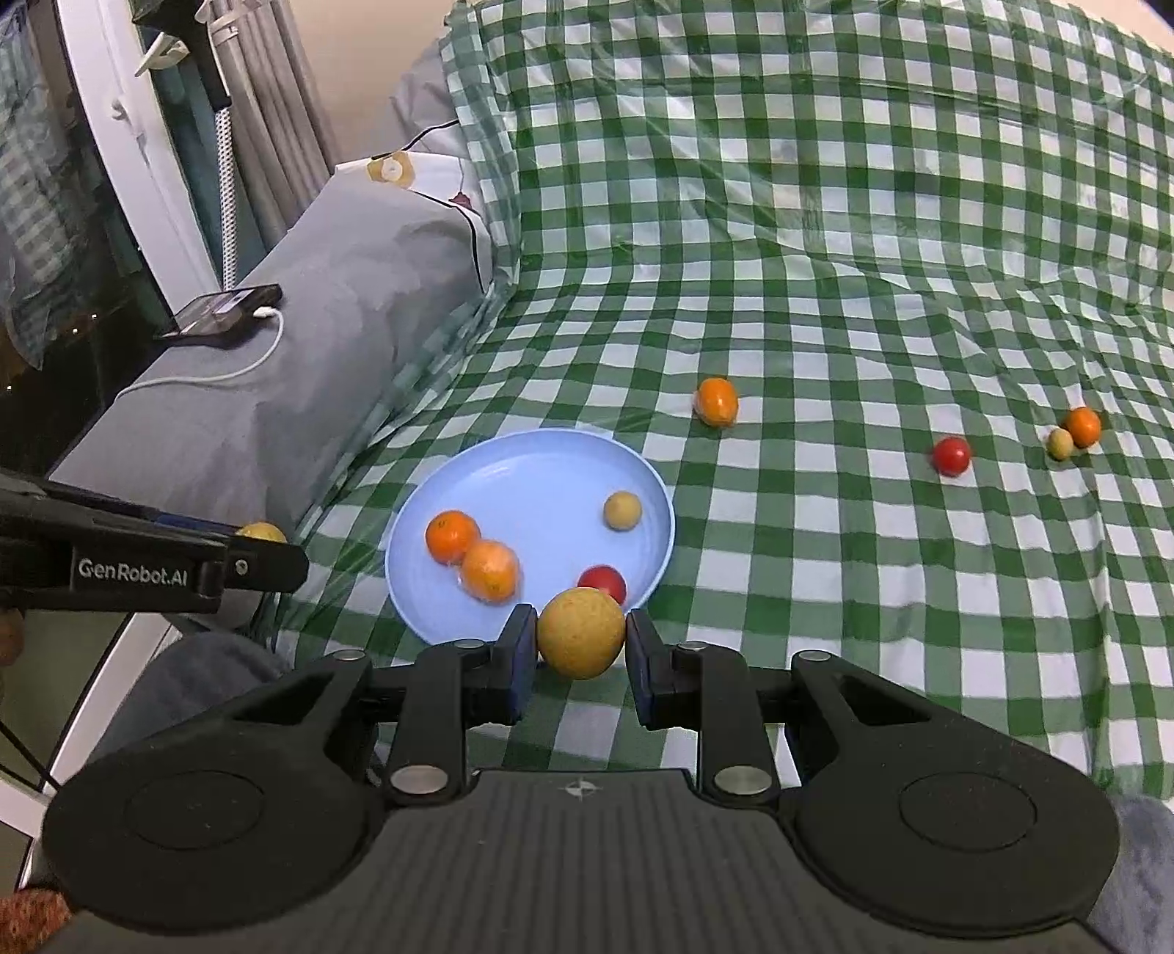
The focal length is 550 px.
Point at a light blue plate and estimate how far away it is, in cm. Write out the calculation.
Location: (536, 492)
Edge pixels: (385, 562), (669, 499)
Apparent size = √((669 − 385)² + (562 − 499)²) = 291 px
Physical size ≈ 19.9 cm
Depth = focal length × physical size / apparent size = 550 × 19.9 / 291 = 37.6 cm
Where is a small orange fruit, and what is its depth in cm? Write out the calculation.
Location: (454, 531)
Edge pixels: (433, 557), (466, 514)
Apparent size = √((466 − 433)² + (557 − 514)²) = 54 px
Physical size ≈ 3.8 cm
Depth = focal length × physical size / apparent size = 550 × 3.8 / 54 = 38.7 cm
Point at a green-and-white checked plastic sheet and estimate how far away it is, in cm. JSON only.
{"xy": [902, 220], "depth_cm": 52.5}
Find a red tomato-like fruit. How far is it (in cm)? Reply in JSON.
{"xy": [952, 452], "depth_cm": 35.3}
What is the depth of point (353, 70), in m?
0.765
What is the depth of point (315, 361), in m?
0.417
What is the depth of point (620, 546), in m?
0.369
